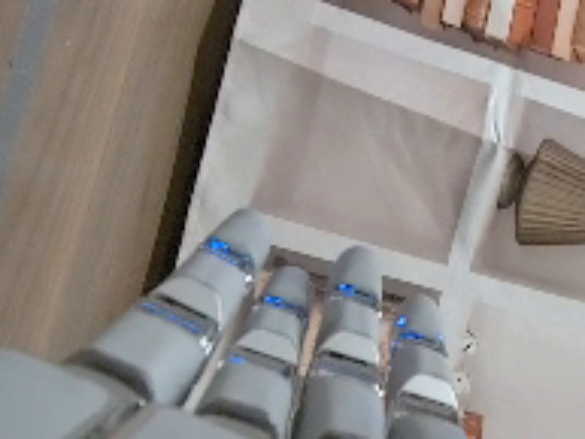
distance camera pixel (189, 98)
About 486mm.
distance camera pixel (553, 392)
About 465mm.
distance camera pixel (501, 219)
About 481mm.
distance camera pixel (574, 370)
About 467mm.
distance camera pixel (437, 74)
About 485mm.
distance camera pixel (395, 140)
About 482mm.
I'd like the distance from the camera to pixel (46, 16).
About 287mm.
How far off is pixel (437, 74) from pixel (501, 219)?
About 108mm.
